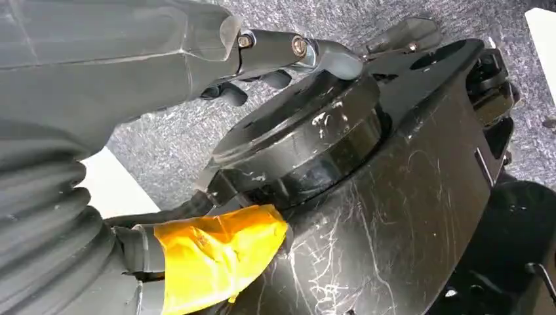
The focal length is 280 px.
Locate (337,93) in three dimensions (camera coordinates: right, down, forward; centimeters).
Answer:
(2.6, -3.2, 13.6)

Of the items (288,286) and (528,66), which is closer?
(288,286)

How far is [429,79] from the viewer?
20.2 centimetres

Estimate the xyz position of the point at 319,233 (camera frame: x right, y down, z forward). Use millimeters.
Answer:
(17, 35, 132)

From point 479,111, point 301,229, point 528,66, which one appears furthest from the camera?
point 528,66

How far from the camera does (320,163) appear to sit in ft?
0.455

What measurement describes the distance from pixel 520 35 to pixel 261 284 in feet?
1.950

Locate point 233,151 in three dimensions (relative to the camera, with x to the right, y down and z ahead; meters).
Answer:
(-0.026, -0.004, 0.147)

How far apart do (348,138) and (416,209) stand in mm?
57

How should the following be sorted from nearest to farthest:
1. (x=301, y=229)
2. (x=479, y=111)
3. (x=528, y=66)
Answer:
(x=301, y=229)
(x=479, y=111)
(x=528, y=66)

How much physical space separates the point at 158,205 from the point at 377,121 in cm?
124.5

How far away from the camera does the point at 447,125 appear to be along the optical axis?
176 millimetres

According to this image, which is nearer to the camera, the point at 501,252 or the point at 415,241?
the point at 415,241

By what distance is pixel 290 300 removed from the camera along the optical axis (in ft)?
0.440

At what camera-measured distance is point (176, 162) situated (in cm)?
101.6

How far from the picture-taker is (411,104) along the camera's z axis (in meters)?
0.175

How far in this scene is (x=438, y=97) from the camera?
0.574 feet

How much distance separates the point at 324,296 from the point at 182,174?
98.0cm

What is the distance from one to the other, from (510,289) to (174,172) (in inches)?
40.15

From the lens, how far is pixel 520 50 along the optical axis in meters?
0.477

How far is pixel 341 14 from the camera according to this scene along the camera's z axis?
54.8 cm

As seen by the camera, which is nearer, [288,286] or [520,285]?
[288,286]

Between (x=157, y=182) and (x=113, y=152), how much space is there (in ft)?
0.732
